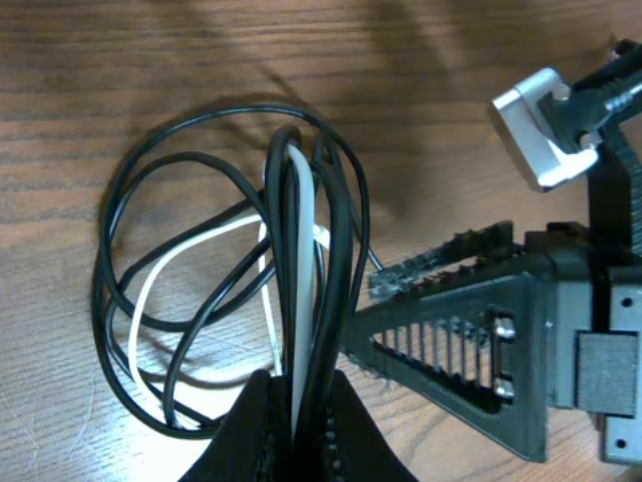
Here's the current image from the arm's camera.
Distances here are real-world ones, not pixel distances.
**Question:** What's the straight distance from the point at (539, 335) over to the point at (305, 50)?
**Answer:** 20.1cm

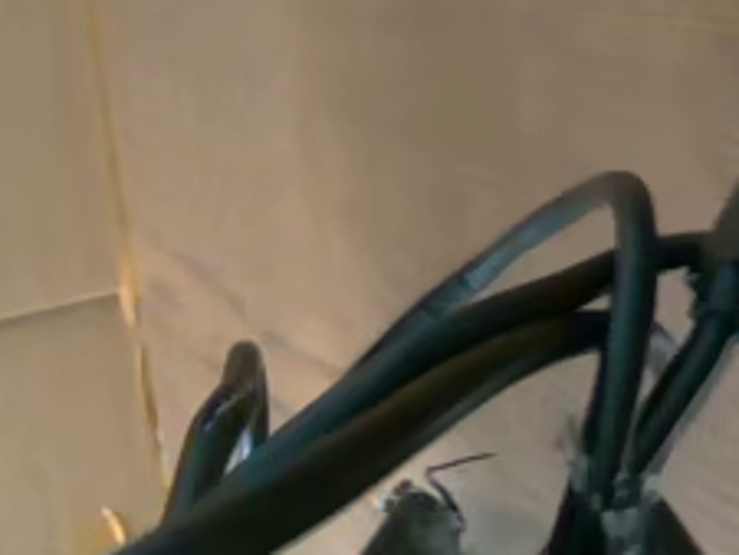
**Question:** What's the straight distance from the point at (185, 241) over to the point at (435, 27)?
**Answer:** 37.3cm

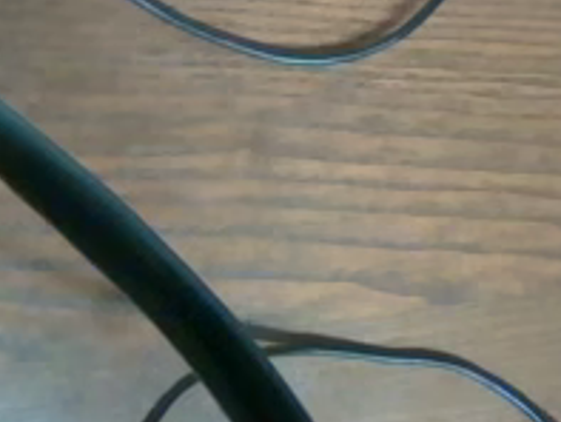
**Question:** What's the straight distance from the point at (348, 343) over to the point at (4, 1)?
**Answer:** 18.2cm

